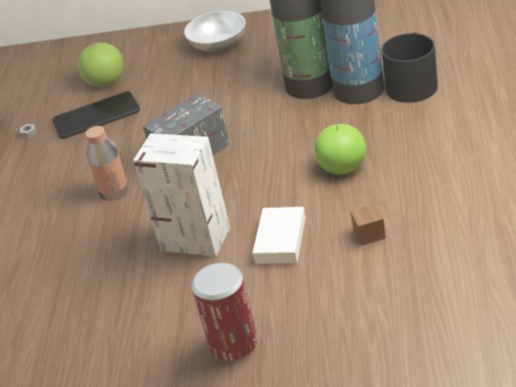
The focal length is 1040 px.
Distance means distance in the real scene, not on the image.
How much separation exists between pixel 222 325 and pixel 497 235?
42.3 centimetres

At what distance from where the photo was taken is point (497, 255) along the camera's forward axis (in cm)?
143.8

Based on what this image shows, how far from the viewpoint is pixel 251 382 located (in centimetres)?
133.6

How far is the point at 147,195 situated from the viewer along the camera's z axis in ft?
4.910

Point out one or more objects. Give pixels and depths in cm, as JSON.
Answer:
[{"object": "box", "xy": [279, 235], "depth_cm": 151.3}, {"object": "mug", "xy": [409, 73], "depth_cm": 171.8}]

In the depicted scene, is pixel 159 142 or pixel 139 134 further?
pixel 139 134

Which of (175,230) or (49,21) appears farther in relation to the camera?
(49,21)

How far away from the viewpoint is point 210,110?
1.695 metres

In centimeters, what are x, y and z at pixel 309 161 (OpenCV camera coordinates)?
(8.2, -5.1, 167.6)

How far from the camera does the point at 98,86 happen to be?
6.396 ft

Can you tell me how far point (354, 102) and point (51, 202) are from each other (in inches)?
21.06

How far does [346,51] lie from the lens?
5.622ft

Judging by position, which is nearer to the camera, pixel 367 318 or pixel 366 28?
pixel 367 318

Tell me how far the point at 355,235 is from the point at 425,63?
362 mm

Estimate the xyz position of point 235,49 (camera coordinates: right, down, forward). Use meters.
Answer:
(-0.044, -0.274, 1.988)

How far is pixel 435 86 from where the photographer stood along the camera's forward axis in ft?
5.779

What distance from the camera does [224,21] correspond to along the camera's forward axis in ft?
6.680

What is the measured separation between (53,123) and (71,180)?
177mm
